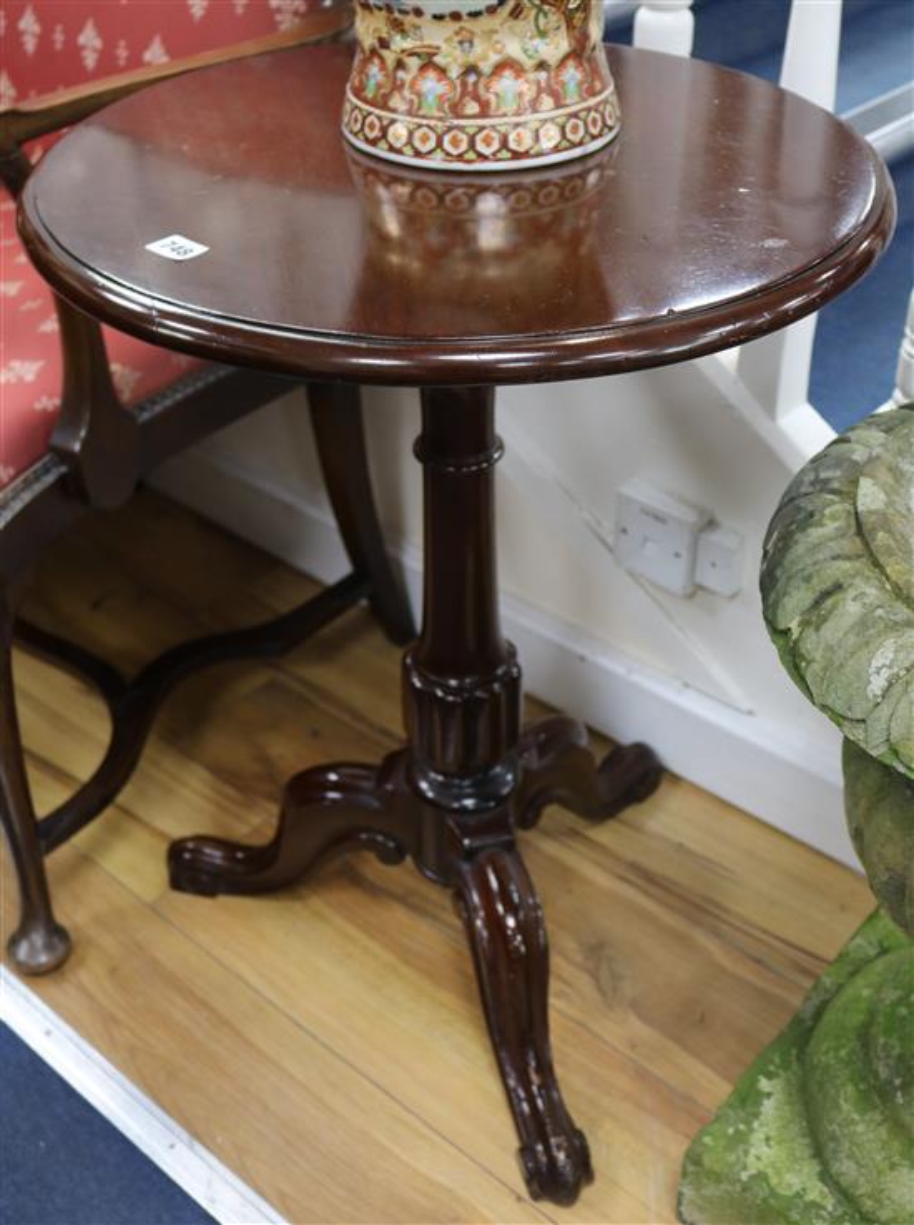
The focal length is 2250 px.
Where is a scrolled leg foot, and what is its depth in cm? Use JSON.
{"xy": [522, 1016], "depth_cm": 182.5}
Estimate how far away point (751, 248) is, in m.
1.485
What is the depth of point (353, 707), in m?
2.242
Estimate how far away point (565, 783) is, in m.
2.019
